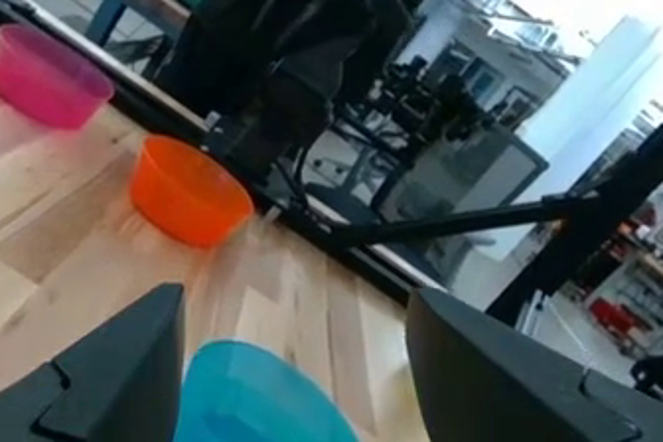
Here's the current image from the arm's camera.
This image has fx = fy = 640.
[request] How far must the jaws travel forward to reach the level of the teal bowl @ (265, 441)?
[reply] 224 millimetres
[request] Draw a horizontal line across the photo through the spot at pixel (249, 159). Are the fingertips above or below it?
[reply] below
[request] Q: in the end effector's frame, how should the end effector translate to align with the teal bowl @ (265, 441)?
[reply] left by 1 millimetre; down by 214 millimetres
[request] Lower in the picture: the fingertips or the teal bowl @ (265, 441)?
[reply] the teal bowl @ (265, 441)
